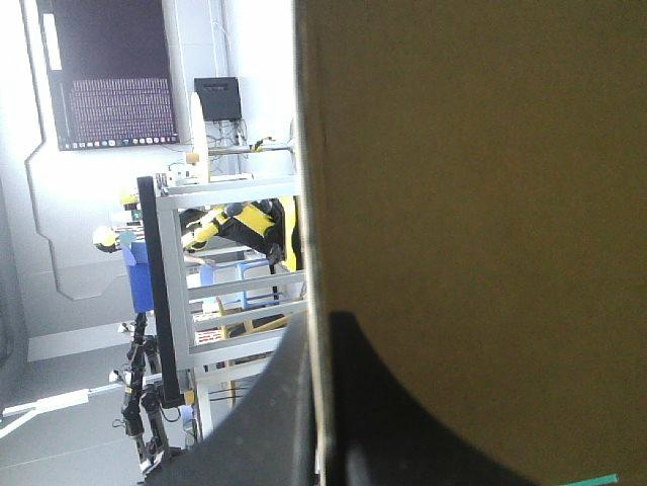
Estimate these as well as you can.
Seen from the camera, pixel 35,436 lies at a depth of 349cm.
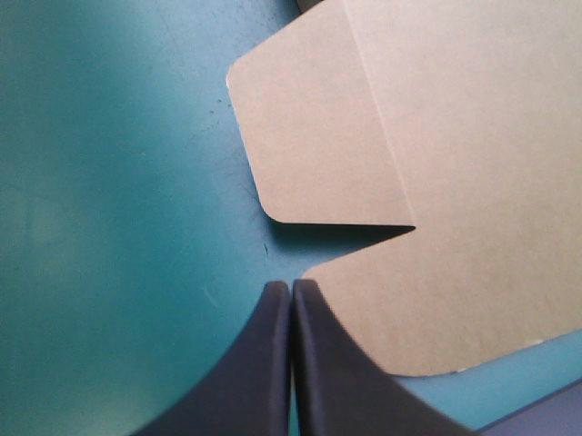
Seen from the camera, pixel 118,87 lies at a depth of 42cm.
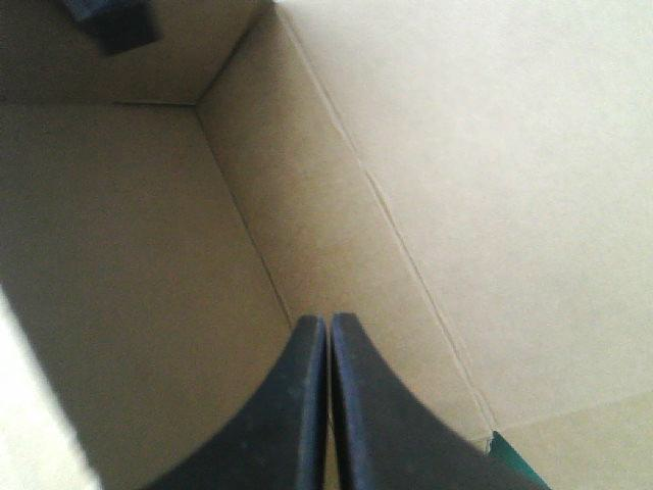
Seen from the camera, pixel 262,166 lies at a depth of 35cm.
